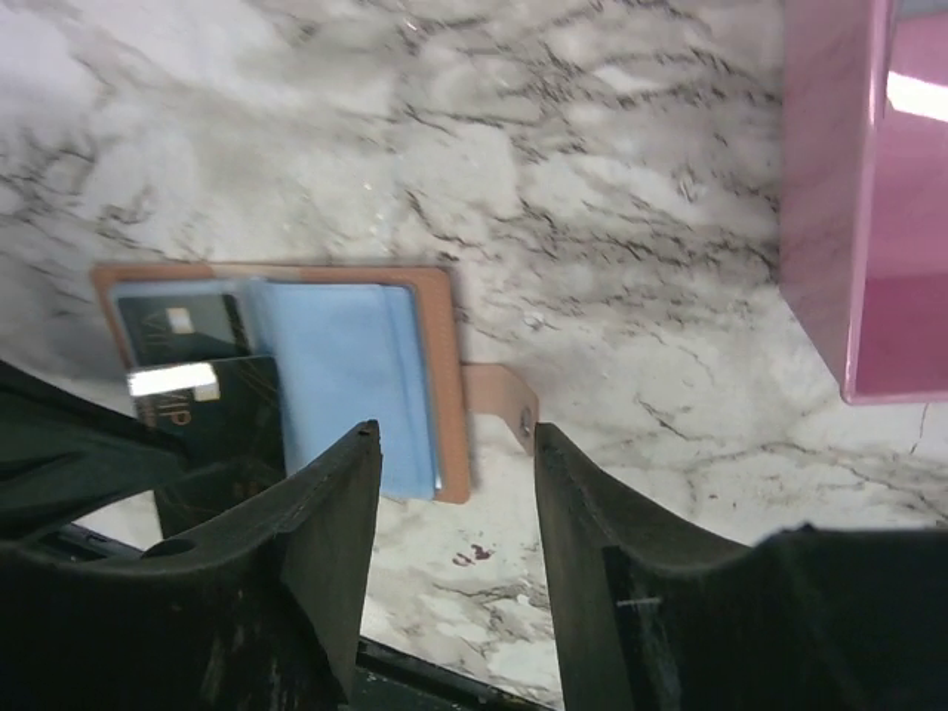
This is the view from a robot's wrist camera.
the dark VIP card near column 199, row 326 depth along approach from fingertips	8.0 centimeters
side offset from the fingertips to the dark VIP card near column 199, row 326	left: 10.7 centimeters
